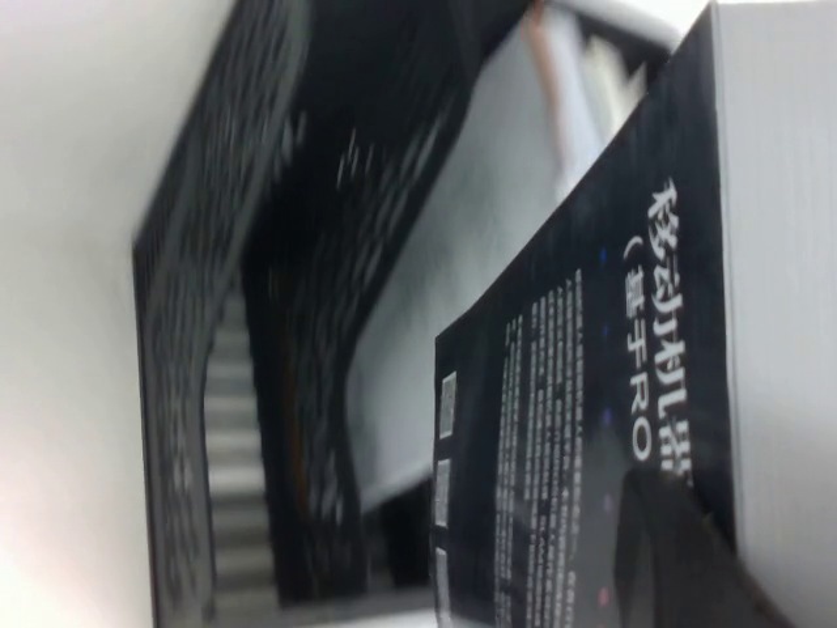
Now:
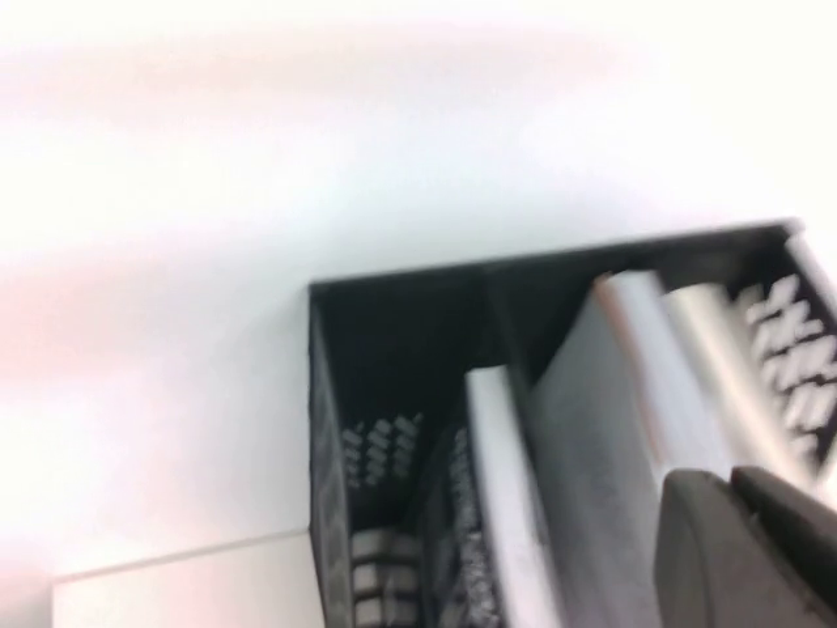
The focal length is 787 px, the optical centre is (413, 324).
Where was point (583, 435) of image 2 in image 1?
[479, 166]
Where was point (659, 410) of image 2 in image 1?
[568, 136]
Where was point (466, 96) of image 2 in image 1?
out of view
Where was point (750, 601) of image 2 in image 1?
on the gripper
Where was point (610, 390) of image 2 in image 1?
[522, 121]
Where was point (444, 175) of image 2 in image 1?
out of view
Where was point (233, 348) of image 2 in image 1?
out of view
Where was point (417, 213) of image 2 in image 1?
out of view
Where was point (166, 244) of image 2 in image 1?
out of view
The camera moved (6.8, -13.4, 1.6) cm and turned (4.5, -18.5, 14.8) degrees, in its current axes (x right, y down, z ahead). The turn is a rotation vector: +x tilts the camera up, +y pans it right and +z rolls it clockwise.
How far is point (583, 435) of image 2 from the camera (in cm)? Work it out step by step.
Same point in image 1: (479, 166)
Lens distortion: small
Corrected for the turn = (479, 166) rotated by (-4.5, 18.5, -14.8) degrees = (707, 173)
Parallax in y = 173 - 435 = -262 px
Pixels from centre = 173 - 324 = -151 px
Depth = (focal length * move down - pixels from centre * move ahead) / parallax = (787 * (-13.4) - (-151) * 1.6) / (-262) = (-10545.8 - (-241.6)) / (-262) = -10304.2 / (-262) = 39.3 cm
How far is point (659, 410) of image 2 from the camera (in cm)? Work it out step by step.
Same point in image 1: (568, 136)
Lens distortion: small
Corrected for the turn = (568, 136) rotated by (-4.5, 18.5, -14.8) degrees = (798, 111)
Parallax in y = 111 - 410 = -299 px
Pixels from centre = 111 - 324 = -213 px
Depth = (focal length * move down - pixels from centre * move ahead) / parallax = (787 * (-13.4) - (-213) * 1.6) / (-299) = (-10545.8 - (-340.8)) / (-299) = -10205 / (-299) = 34.1 cm
